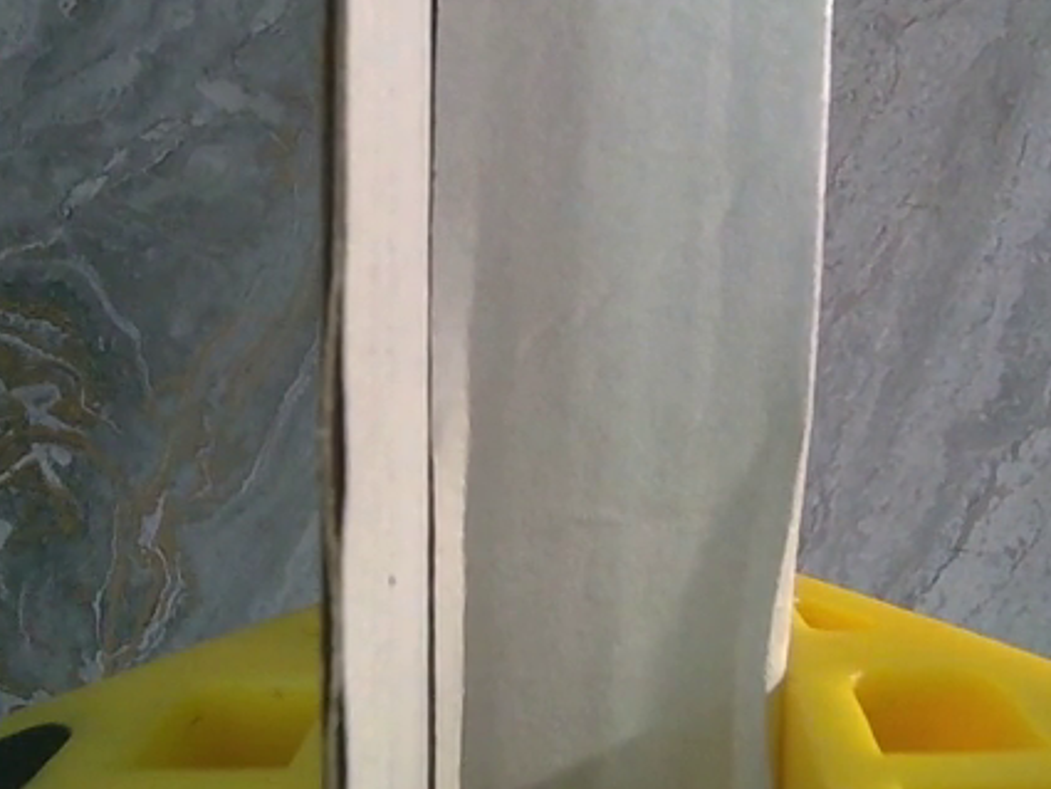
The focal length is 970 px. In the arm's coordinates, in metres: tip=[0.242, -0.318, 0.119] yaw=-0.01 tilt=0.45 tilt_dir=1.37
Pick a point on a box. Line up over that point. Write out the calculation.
Box: at (634, 288)
Where the gripper would land: (582, 628)
Gap right in the image ≈ 0.001 m
Gap up in the image ≈ 0.034 m
Image right, in the arm's axes = (cos(yaw), sin(yaw)) = (cos(-0.01), sin(-0.01)) = (1.000, -0.010)
Image up, in the arm's axes = (-sin(yaw), cos(yaw)) = (0.010, 1.000)
Move = gap right × image right + gap up × image up = 0.001 × (1.000, -0.010) + 0.034 × (0.010, 1.000) = (0.001, 0.034) m
New position = tip + move = (0.242, -0.318) + (0.001, 0.034) = (0.243, -0.284) m
Length of the move = √(0.001² + 0.034²) = 0.034 m
Lined up already (within 0.02 m)? 0.034 ≥ 0.02, so no
